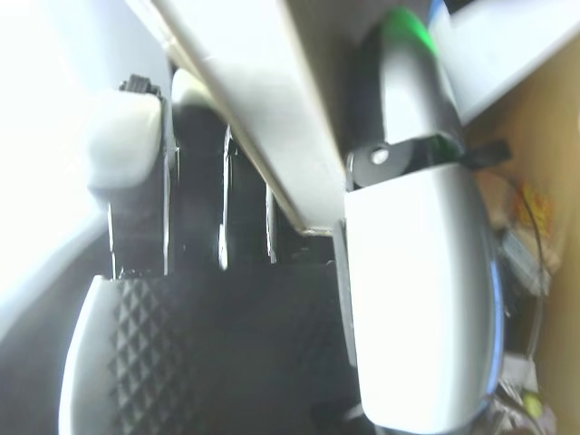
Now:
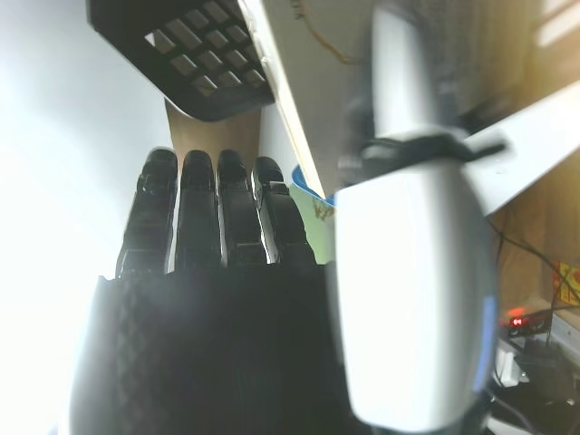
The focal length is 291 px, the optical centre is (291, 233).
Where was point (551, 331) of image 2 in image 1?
[507, 246]
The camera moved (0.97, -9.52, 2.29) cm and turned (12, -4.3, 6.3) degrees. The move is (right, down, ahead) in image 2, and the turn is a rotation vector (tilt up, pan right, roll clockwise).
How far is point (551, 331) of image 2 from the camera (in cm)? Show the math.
Match in image 1: (507, 246)
Lens distortion: too large to triangulate
Depth by eye: about 53.2 cm
